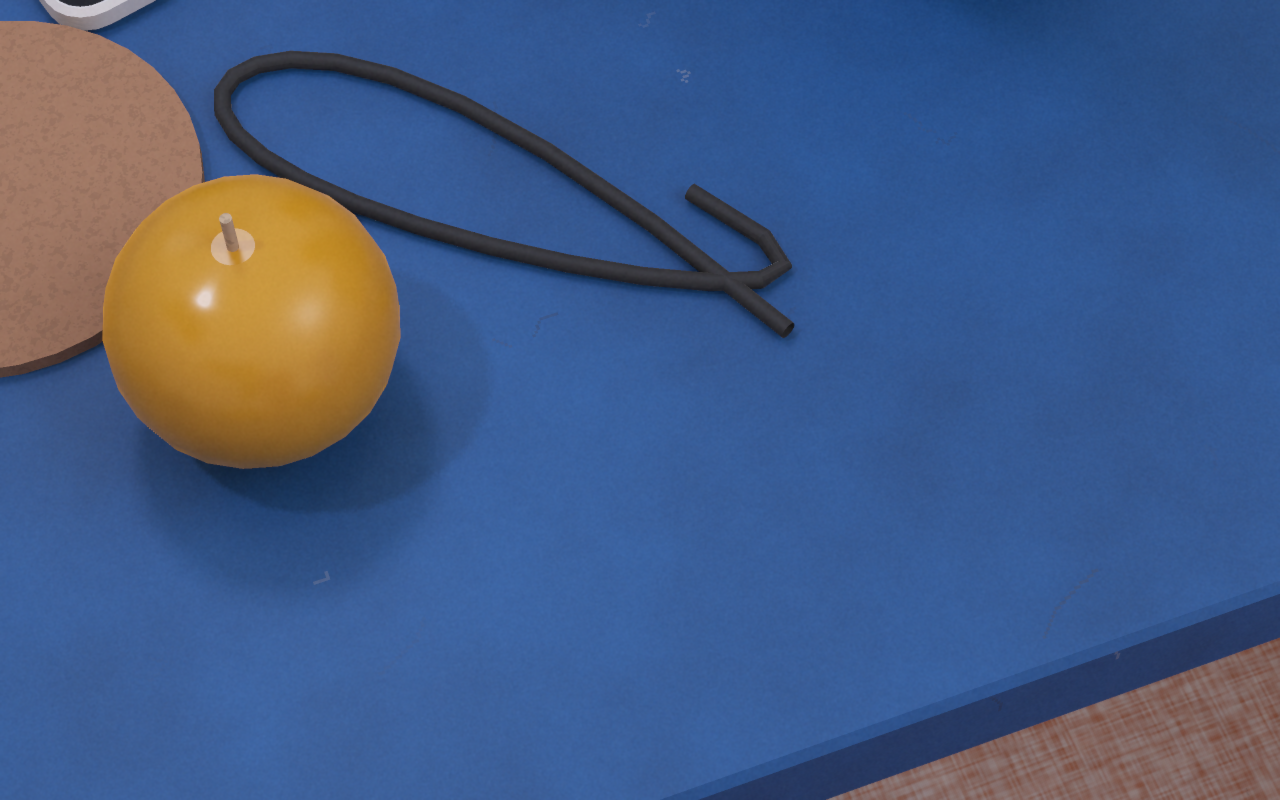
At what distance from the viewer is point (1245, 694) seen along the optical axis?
1.520 meters

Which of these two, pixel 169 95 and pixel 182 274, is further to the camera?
pixel 169 95

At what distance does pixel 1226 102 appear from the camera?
0.615 meters

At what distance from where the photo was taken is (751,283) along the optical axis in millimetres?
587

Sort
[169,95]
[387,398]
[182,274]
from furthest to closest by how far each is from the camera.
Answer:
[169,95] > [387,398] > [182,274]

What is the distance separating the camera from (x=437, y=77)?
621 millimetres

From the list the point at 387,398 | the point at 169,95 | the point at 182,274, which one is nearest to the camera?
the point at 182,274

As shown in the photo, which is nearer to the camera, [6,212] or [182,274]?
[182,274]

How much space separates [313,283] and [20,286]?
94mm

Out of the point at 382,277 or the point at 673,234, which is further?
the point at 673,234

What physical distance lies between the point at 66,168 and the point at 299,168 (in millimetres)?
54

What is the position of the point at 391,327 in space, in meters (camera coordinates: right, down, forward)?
(-0.052, -0.015, 0.546)

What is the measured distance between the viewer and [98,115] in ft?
2.005

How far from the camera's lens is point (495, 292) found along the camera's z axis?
59.0 centimetres

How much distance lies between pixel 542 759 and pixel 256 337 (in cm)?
10.3

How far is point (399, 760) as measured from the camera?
1.750 feet

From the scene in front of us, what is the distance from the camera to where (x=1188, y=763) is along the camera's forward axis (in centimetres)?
149.9

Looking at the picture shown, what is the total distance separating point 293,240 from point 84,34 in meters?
0.124

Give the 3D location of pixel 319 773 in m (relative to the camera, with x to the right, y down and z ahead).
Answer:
(-0.065, 0.076, 0.532)

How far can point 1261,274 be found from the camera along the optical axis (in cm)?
59.0

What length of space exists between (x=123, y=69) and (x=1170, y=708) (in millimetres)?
1027

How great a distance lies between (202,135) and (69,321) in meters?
0.059

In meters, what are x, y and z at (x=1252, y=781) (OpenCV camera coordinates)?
(0.349, 0.217, 1.493)
